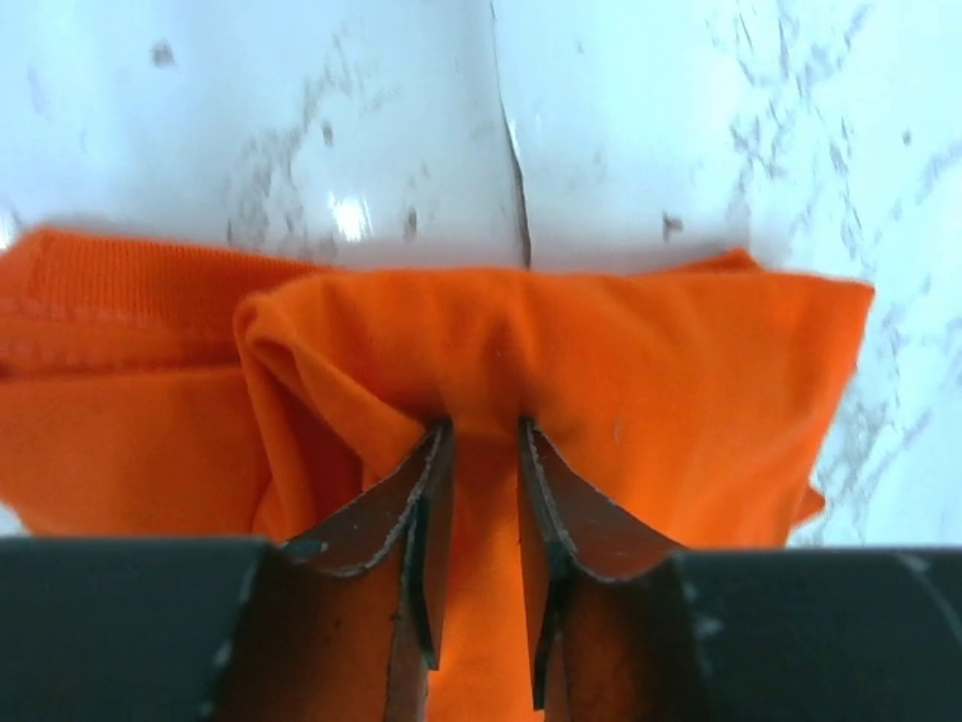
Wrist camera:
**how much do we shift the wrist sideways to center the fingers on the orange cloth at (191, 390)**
6.1cm to the left or so.

